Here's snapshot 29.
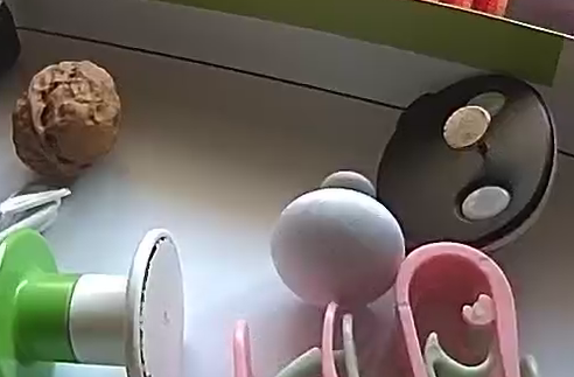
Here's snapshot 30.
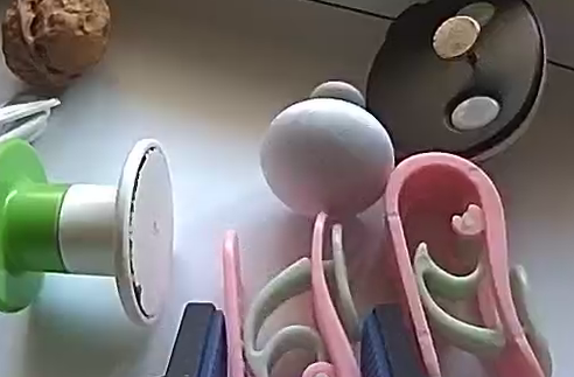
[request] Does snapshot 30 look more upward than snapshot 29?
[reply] no
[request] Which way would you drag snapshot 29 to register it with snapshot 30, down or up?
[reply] up
